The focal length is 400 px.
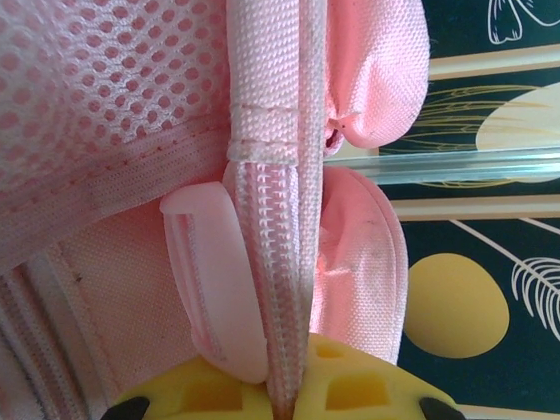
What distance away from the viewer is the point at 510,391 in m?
0.618

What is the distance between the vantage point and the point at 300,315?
69mm

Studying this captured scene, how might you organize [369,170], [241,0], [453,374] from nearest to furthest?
1. [241,0]
2. [453,374]
3. [369,170]

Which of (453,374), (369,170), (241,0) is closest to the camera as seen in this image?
(241,0)

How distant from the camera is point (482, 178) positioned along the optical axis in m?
0.738

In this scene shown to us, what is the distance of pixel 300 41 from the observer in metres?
0.069

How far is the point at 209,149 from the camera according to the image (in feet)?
0.264

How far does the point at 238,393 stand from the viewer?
0.221 feet

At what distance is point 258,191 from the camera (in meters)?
0.067

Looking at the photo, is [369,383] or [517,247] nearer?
[369,383]

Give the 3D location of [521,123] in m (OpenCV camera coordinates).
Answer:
(0.385, -0.138, 0.637)

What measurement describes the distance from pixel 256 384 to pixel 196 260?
2.4 cm

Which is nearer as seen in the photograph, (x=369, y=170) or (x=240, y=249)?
(x=240, y=249)

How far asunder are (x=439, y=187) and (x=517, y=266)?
0.620 ft

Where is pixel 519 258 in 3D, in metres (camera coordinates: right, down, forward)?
(0.410, 0.083, 0.683)

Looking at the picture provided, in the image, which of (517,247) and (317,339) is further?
(517,247)

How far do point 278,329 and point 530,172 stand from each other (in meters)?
0.796

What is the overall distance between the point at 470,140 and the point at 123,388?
72.1cm

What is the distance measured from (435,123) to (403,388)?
65.6 centimetres

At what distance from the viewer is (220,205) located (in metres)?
0.067

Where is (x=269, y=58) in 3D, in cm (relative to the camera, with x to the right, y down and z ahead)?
(-0.2, -2.6, 6.7)

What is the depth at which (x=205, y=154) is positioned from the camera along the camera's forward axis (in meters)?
0.080

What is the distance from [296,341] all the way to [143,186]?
43 millimetres
